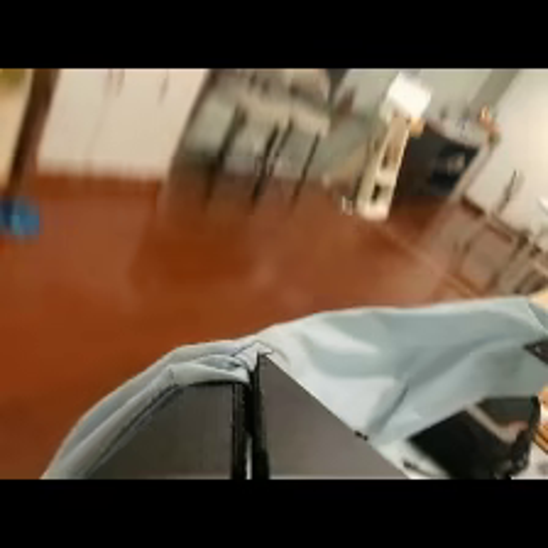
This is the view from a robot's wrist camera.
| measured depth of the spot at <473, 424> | 118 centimetres |
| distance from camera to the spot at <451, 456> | 122 centimetres |
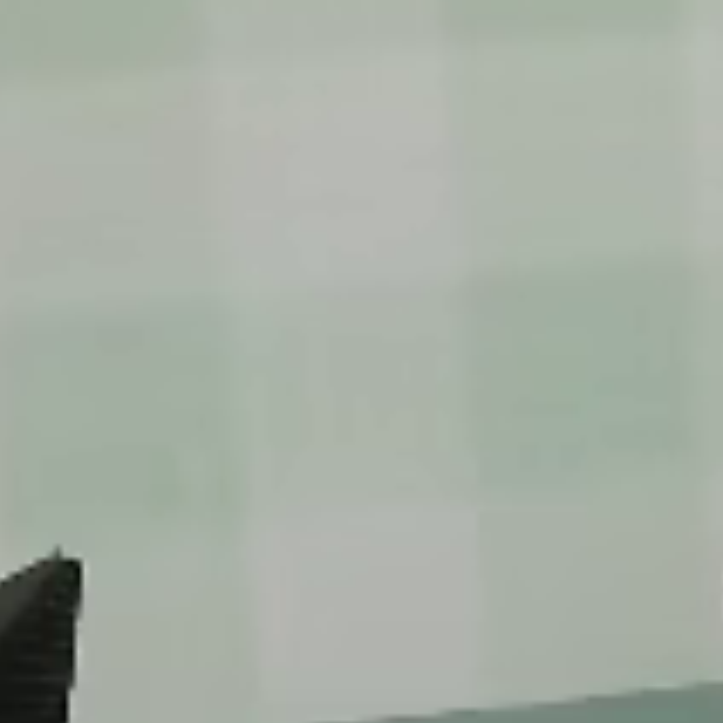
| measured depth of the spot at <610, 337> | 28 centimetres |
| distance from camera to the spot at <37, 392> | 27 centimetres |
